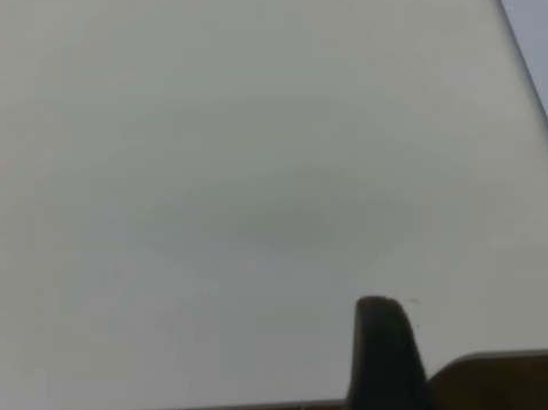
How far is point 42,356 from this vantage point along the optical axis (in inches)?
18.42

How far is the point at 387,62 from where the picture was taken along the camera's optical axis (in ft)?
1.816

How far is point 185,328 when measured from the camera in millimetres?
473

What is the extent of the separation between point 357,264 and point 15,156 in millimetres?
266

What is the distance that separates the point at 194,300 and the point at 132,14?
0.827ft

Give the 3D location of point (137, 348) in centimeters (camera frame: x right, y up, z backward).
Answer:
(-9.0, -9.5, -46.8)

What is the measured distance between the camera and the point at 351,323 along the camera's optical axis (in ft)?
1.544

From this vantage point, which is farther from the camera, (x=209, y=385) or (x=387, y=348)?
(x=209, y=385)

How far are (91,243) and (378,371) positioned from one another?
0.425 m

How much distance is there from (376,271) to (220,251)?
0.108 metres

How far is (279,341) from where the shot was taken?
0.467m

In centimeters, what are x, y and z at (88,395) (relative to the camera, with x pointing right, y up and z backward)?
(-11.9, -12.2, -45.6)

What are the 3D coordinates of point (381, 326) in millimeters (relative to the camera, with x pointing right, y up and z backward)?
(17, -19, -112)

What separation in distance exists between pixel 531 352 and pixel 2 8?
48.6 cm

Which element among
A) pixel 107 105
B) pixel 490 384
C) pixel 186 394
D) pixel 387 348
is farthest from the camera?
pixel 490 384

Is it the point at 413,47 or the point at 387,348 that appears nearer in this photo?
the point at 387,348

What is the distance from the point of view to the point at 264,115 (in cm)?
53.8

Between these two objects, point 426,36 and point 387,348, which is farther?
point 426,36

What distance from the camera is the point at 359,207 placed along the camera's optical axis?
505mm

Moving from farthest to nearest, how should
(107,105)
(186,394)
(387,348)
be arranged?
(107,105), (186,394), (387,348)

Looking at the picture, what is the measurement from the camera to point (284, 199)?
1.669 feet

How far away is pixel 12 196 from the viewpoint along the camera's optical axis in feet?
1.693

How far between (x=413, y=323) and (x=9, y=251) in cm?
28.2
